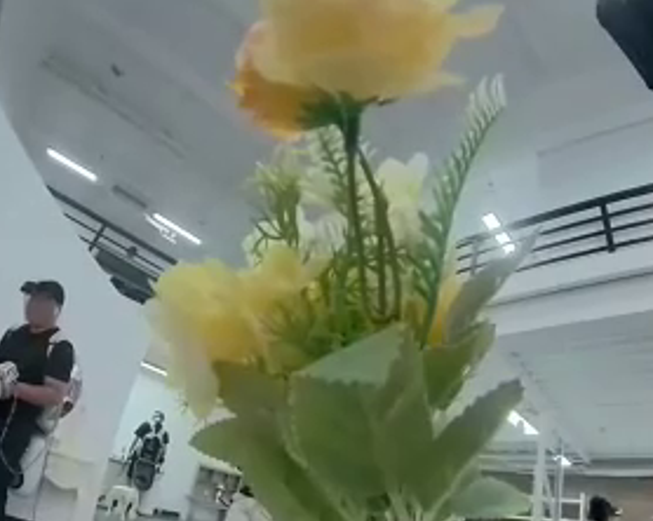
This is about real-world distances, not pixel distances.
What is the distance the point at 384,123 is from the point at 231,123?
7.931 ft

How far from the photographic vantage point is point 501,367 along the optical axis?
311.2cm

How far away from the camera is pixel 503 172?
15.524 feet

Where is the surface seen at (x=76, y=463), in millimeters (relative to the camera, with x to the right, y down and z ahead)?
(-2059, 1403, 2264)

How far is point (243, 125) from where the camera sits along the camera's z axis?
588.3 cm

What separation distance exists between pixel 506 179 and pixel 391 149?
5.494ft

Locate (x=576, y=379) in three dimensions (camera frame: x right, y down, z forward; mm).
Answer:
(2593, 1080, 2975)

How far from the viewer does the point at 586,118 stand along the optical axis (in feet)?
12.134

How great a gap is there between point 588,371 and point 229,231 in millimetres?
7005

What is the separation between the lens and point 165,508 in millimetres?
4231

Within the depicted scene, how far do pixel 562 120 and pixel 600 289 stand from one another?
2832 millimetres

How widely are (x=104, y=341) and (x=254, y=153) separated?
4.125 m

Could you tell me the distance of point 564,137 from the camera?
3.857m

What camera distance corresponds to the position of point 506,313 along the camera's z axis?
2.532 m

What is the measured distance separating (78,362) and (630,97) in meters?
6.142

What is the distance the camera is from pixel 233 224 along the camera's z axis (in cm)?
766.3

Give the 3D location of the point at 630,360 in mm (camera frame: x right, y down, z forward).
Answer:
(2790, 722, 2475)

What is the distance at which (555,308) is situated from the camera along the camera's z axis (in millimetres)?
2230
